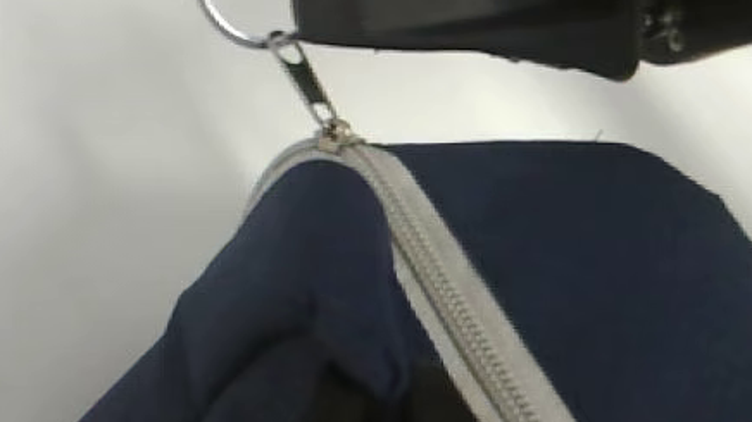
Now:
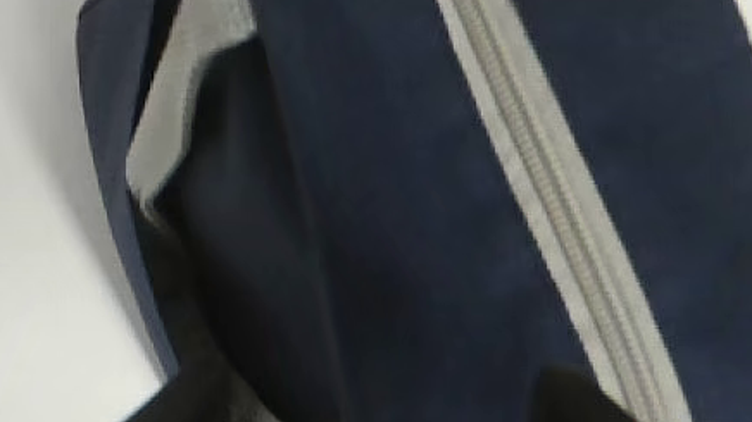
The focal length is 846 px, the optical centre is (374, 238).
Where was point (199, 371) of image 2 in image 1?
on the gripper
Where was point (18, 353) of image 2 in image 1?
out of view
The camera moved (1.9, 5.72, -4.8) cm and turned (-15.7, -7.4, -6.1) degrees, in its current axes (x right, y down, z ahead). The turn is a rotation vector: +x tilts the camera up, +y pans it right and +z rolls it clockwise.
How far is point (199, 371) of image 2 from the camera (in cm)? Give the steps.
In image 1: it moves with the camera, so can't triangulate
Estimated depth ≈ 11.2 cm
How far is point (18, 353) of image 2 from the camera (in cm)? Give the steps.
In image 1: out of view, so can't triangulate
Estimated depth ≈ 33.4 cm
